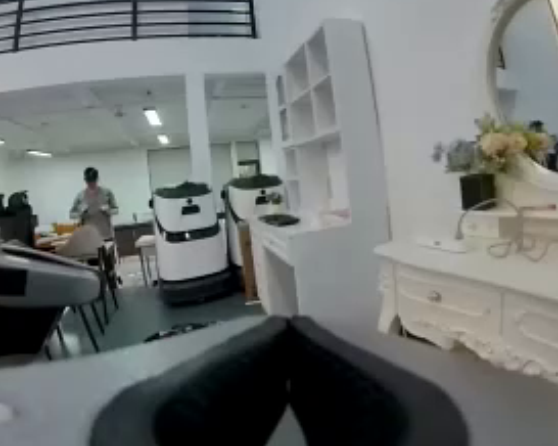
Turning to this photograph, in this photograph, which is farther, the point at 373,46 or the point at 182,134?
the point at 182,134

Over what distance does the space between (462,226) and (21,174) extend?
6956mm

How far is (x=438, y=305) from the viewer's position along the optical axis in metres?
0.855

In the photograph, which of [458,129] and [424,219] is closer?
[458,129]

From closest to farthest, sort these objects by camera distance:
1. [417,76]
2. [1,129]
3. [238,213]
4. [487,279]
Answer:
[487,279] → [417,76] → [238,213] → [1,129]

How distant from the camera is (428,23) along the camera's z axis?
110.2 centimetres

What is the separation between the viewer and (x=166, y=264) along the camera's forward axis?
278.1cm

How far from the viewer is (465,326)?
780 mm

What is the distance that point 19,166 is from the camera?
16.288ft

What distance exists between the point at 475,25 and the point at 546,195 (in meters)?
0.673

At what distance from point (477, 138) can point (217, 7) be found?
382.7 cm

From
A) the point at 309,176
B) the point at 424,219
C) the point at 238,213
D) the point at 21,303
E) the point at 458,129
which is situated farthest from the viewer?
the point at 238,213

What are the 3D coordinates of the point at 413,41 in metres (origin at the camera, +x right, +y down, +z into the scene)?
(0.646, -0.836, 1.224)

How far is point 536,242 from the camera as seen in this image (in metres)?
0.784

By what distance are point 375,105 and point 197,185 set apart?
1796 millimetres

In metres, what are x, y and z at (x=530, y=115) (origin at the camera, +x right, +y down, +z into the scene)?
(0.857, -0.330, 0.828)

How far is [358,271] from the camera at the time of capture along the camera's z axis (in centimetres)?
173.8

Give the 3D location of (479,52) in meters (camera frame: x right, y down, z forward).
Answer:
(0.741, -0.598, 0.895)

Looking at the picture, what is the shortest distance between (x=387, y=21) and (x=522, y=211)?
1.178 meters

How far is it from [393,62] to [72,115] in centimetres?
520.4

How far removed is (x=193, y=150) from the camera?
11.237ft

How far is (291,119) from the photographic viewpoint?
2.217 m

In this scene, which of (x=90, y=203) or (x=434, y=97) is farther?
(x=90, y=203)
